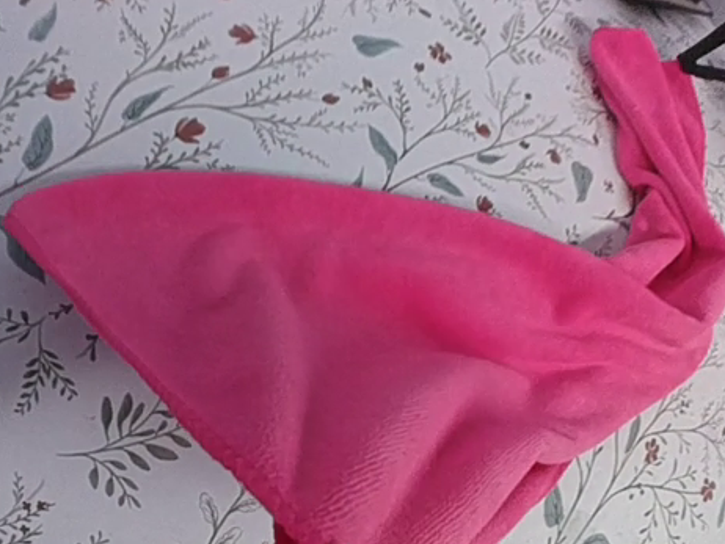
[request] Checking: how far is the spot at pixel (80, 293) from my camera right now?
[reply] ~19.1 cm
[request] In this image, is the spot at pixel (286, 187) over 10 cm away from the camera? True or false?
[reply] true
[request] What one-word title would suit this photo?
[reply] Cloth
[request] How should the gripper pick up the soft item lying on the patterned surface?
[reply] Pinch a raised fold or an edge of the fabric and lift it slowly.
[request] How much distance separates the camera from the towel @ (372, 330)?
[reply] ~23.1 cm
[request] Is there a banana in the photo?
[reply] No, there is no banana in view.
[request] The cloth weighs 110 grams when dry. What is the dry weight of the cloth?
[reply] 110 grams
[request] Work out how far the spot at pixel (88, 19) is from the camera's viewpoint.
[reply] ~25.1 cm
